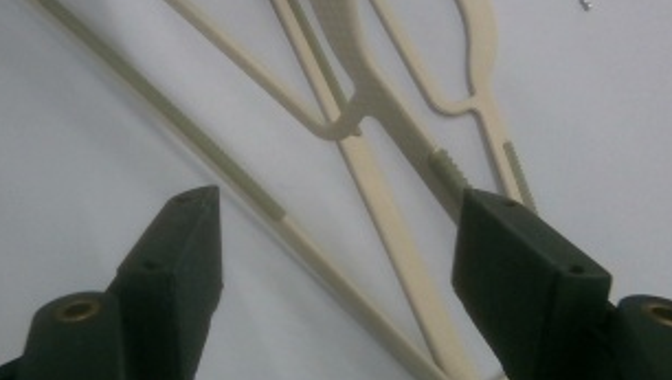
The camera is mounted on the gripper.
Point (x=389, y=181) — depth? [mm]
231
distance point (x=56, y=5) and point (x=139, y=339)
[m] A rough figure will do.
0.22
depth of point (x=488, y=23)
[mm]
285
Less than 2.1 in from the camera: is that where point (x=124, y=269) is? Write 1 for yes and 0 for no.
0
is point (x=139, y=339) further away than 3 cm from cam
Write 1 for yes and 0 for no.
1
